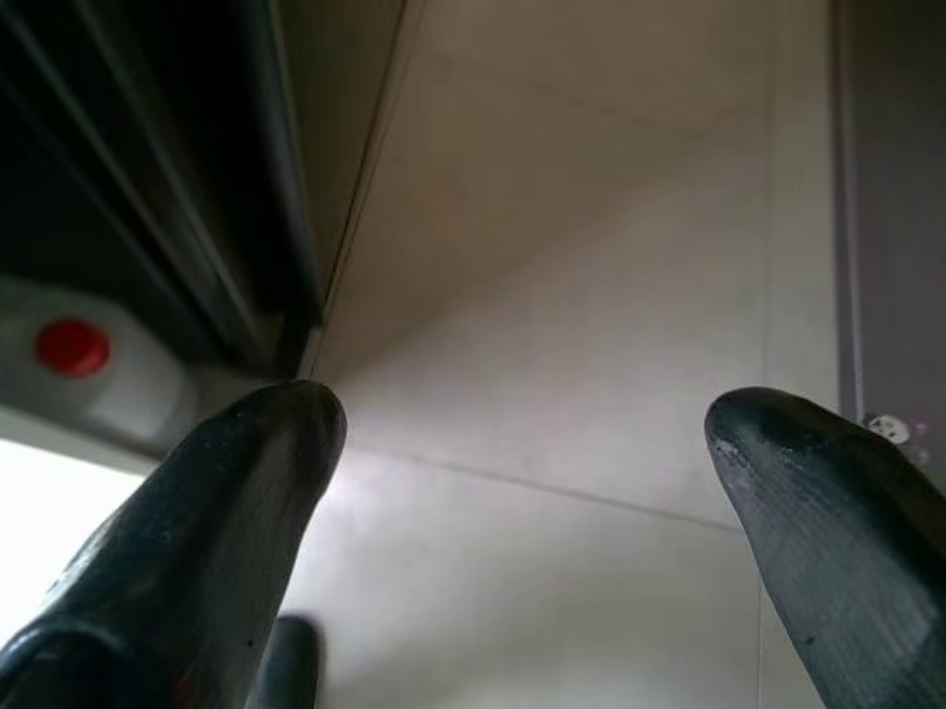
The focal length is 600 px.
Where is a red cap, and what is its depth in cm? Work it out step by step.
Pixel: (82, 364)
Edges: (36, 347), (110, 347)
Size in the image = 110 − 36 = 74 px
Actual size ≈ 5.5 cm
Distance = focal length × actual size / size in the image = 600 × 5.5 / 74 = 44.6 cm
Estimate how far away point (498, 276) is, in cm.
81.7
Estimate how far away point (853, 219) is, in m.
0.94
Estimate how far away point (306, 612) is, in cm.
62.2
